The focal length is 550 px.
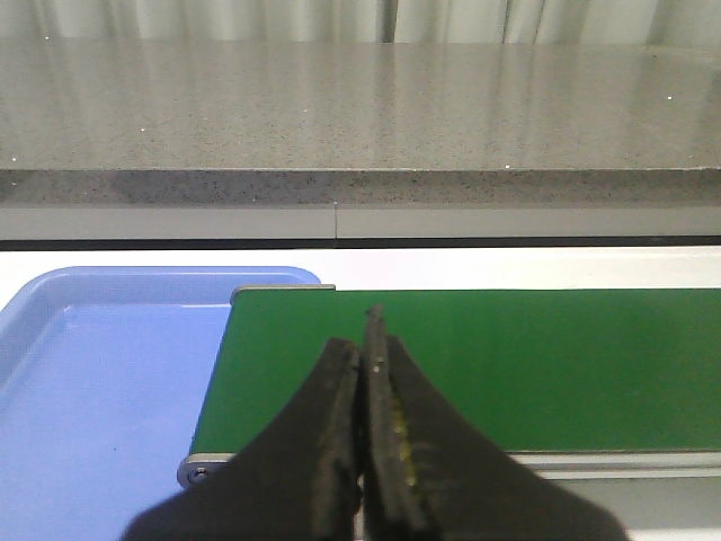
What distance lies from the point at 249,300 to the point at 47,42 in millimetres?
878

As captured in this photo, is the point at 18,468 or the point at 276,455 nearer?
the point at 276,455

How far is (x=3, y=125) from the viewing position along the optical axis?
645 millimetres

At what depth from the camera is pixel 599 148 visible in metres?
0.599

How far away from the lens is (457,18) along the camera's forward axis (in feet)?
3.496

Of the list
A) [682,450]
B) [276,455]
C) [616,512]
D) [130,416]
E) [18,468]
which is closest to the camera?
[276,455]

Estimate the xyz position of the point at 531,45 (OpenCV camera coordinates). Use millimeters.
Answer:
(327, -385, 1073)

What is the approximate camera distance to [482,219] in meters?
0.588

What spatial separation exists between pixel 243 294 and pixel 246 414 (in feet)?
0.387

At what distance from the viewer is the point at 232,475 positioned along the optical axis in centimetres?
6.9

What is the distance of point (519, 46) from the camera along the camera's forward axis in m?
1.062

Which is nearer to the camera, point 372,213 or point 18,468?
point 18,468

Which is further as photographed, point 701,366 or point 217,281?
point 217,281

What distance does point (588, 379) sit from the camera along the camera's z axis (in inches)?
13.61

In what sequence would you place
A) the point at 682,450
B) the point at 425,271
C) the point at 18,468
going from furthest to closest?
the point at 425,271 → the point at 18,468 → the point at 682,450

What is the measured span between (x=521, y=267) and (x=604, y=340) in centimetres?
20.1

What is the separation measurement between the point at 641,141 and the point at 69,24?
3.267ft

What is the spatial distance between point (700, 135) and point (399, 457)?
2.274 ft

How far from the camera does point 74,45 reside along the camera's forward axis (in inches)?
39.05

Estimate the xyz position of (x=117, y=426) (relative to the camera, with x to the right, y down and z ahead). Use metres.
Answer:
(-0.173, 0.129, 0.396)

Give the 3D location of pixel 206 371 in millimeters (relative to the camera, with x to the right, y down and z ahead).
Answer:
(-123, 100, 441)

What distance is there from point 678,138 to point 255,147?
0.473 metres

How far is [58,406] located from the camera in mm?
411
